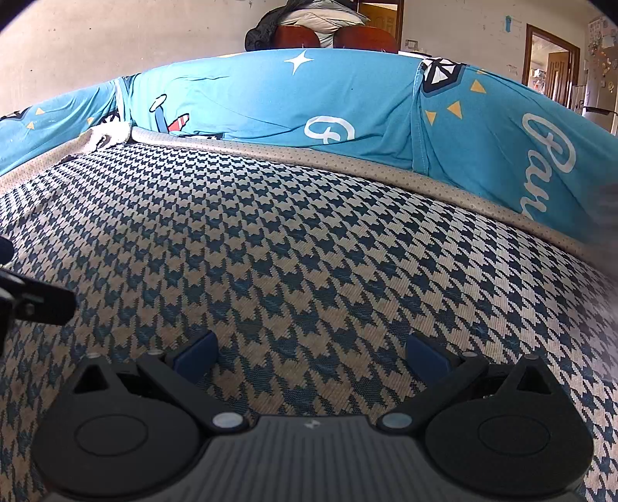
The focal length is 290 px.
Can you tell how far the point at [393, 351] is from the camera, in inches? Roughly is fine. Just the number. 6
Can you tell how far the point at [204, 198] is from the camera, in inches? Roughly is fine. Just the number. 11
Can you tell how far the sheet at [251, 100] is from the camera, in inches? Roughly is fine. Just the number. 16
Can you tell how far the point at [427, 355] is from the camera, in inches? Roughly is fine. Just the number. 4
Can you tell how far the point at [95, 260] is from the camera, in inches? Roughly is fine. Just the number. 8
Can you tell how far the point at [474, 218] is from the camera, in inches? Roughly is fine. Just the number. 10
